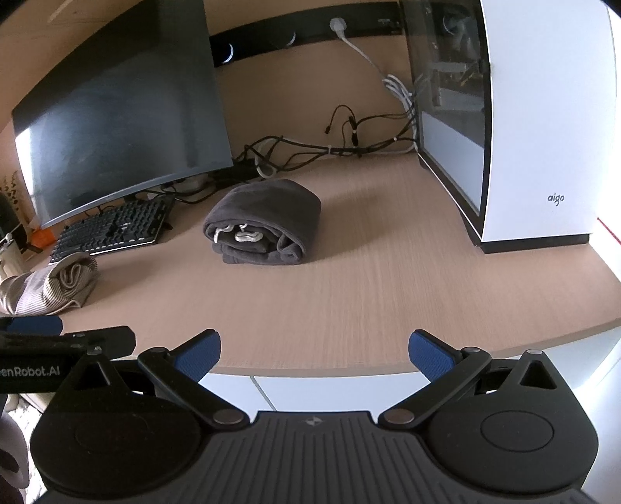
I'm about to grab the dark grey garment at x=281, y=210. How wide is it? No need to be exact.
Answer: Approximately 16 centimeters.
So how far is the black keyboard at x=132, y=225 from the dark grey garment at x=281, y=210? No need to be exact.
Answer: Approximately 37 centimeters.
